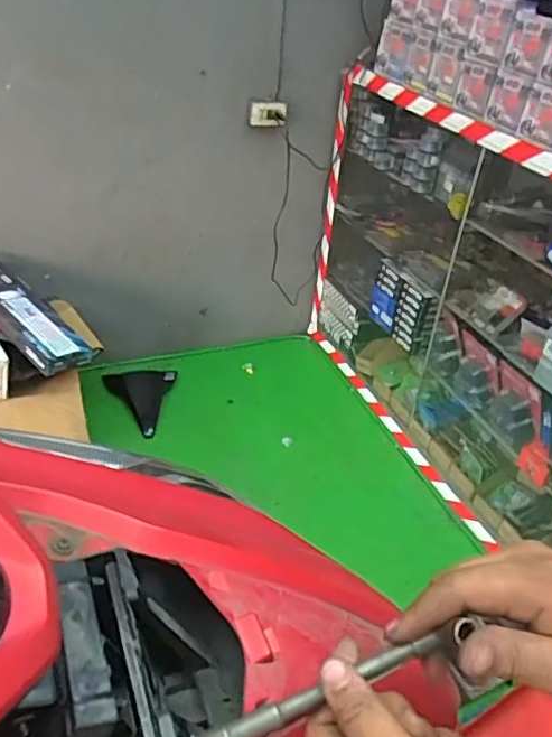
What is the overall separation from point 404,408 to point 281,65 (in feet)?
3.83

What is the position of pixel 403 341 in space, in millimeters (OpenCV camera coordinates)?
(422, -91, 2082)

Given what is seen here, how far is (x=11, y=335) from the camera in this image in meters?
1.72

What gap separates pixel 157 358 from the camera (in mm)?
2435

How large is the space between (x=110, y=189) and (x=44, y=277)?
1.266 ft

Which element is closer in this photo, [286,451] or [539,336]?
[539,336]

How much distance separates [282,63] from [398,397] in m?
1.14

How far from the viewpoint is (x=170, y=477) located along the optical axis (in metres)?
0.52

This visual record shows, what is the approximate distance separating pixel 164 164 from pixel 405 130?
76.6 cm

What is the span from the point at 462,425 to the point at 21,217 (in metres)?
1.55

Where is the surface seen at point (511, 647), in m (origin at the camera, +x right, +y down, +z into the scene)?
(0.114, 0.136, 0.306)

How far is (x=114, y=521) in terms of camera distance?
0.40m

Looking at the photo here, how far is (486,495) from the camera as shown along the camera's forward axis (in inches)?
70.40

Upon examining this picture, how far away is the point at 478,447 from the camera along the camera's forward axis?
1.85 m

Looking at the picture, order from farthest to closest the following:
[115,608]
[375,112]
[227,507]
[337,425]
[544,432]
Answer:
1. [337,425]
2. [375,112]
3. [544,432]
4. [227,507]
5. [115,608]

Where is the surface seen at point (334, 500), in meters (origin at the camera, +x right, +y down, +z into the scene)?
(0.177, 0.402, 1.923)

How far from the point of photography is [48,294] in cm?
221.1

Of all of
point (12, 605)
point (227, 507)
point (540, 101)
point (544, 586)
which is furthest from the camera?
point (540, 101)

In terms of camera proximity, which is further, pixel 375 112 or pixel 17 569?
pixel 375 112

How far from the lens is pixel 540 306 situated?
1.68m

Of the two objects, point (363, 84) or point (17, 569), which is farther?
point (363, 84)

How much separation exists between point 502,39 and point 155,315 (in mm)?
1451

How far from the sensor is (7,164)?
6.304ft
